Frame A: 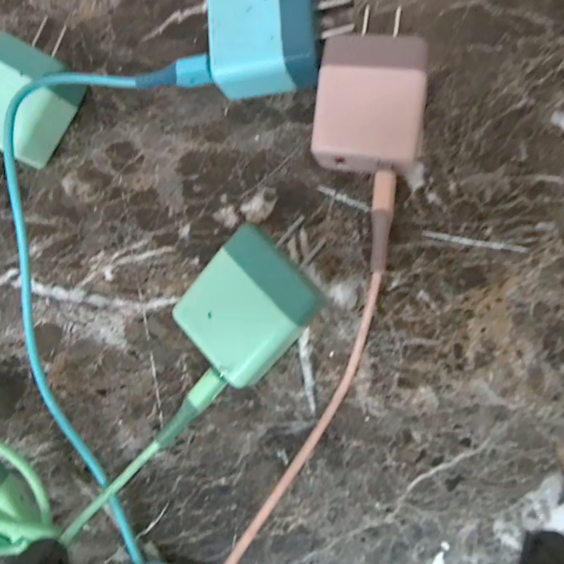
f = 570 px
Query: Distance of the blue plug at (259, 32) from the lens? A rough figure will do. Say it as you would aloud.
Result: twenty-three centimetres
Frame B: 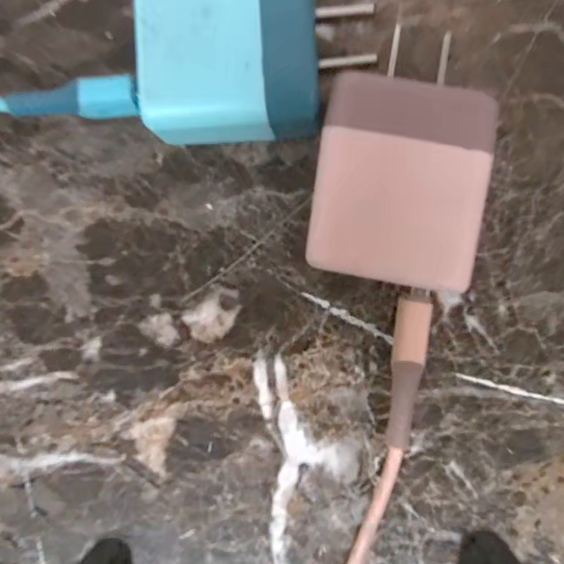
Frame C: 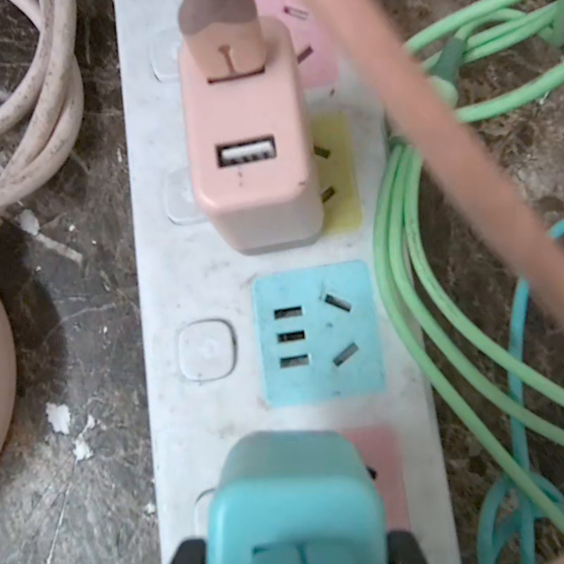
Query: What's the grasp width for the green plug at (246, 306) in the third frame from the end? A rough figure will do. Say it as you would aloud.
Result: five centimetres
